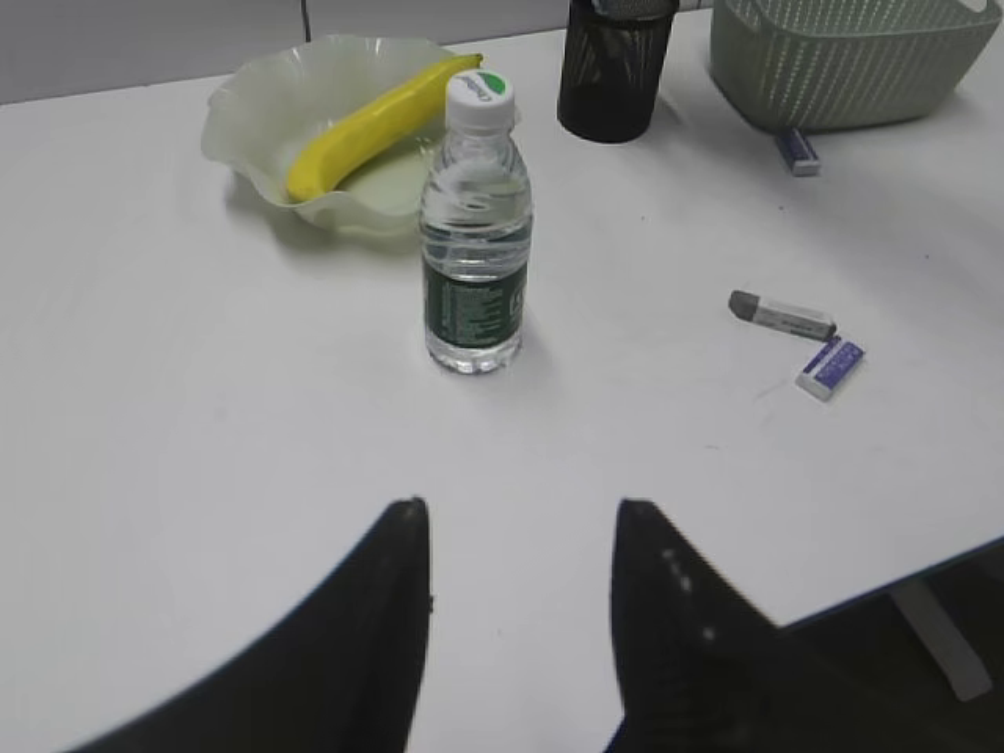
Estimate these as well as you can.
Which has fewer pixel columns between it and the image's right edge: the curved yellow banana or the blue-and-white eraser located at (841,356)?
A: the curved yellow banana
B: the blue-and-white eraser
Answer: B
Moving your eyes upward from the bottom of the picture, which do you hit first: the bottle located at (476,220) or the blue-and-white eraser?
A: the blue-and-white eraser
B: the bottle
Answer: A
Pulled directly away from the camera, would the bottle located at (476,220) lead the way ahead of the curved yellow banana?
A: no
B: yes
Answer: A
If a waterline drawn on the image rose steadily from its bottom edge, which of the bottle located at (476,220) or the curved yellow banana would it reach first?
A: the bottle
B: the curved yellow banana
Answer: A
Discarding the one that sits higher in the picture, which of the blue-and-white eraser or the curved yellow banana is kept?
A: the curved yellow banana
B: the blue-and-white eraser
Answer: B
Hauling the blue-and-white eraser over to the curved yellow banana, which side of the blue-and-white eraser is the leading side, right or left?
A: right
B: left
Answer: B
